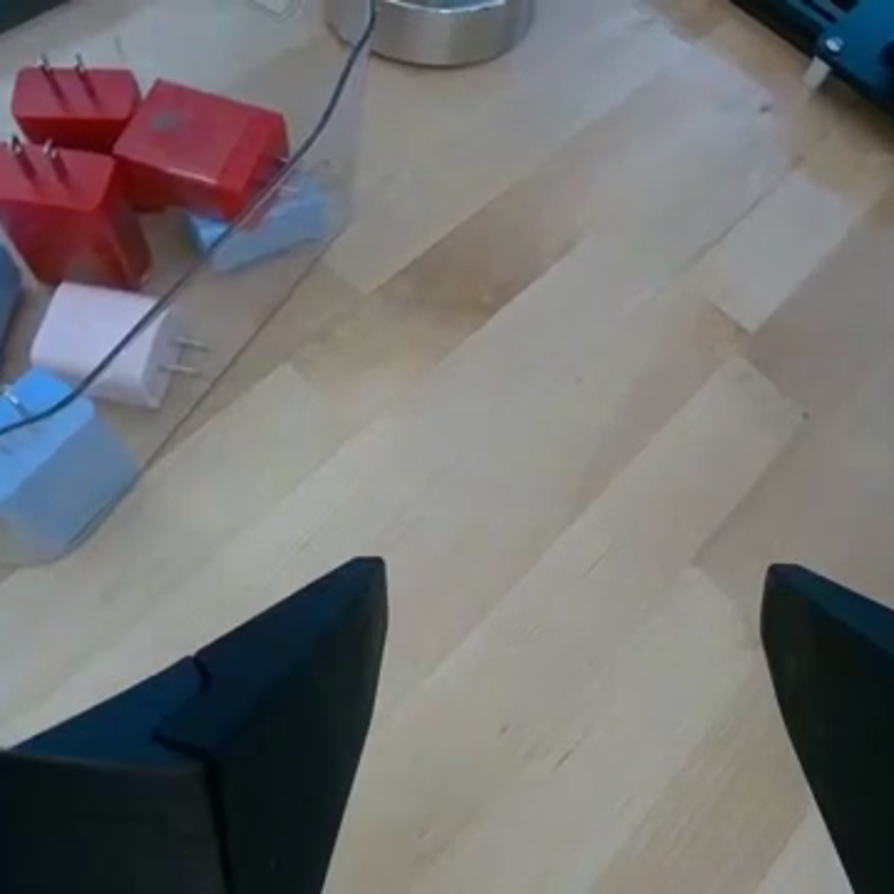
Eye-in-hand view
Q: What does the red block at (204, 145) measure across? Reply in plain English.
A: I'd put it at 5.9 cm.
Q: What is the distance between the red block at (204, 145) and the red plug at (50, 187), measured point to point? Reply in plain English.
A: About 6.0 cm.
